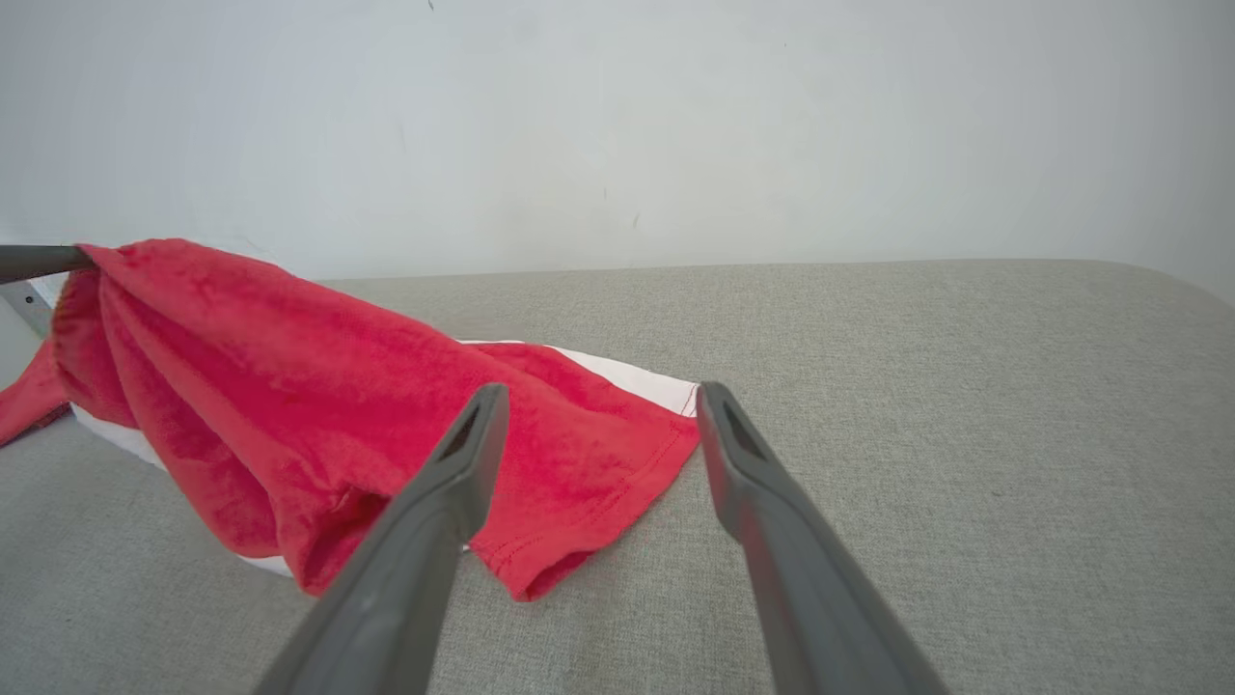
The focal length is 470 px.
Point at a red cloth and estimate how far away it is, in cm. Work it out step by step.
Position in the image: (293, 392)
Endpoints: (311, 593), (395, 313)
Apparent span = √((395 − 311)² + (593 − 313)²) = 292 px
True span ≈ 12.9 cm
Distance from the camera = focal length × true span / apparent span = 470 × 12.9 / 292 = 20.8 cm
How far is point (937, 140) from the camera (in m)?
0.454
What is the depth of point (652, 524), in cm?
21.5
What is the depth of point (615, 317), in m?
0.358
